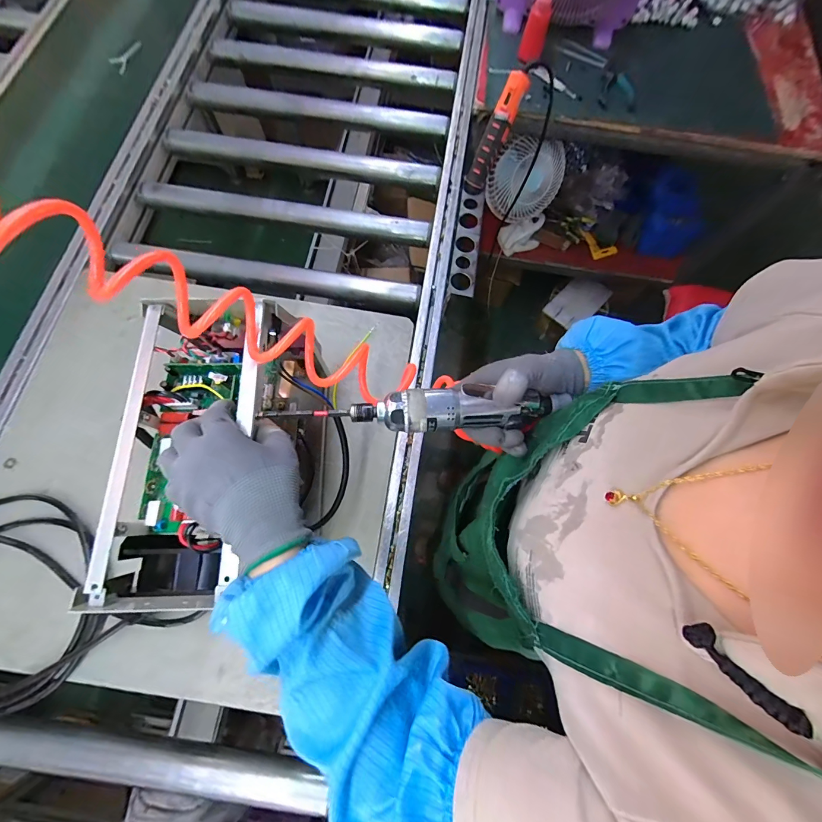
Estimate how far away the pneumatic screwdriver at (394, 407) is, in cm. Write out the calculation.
Opposite edges: (262, 413), (550, 413)
Actual size across the view ≈ 26.5 cm
Apparent size = 550 - 262 = 288 px
Focal length ≈ 350 px
Depth = focal length × actual size / apparent size = 350 × 26.5 / 288 = 32.2 cm
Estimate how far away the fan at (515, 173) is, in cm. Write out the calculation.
Opposite edges: (518, 136), (518, 220)
Actual size across the view ≈ 22.5 cm
Apparent size = 220 - 136 = 84 px
Depth = focal length × actual size / apparent size = 350 × 22.5 / 84 = 93.8 cm
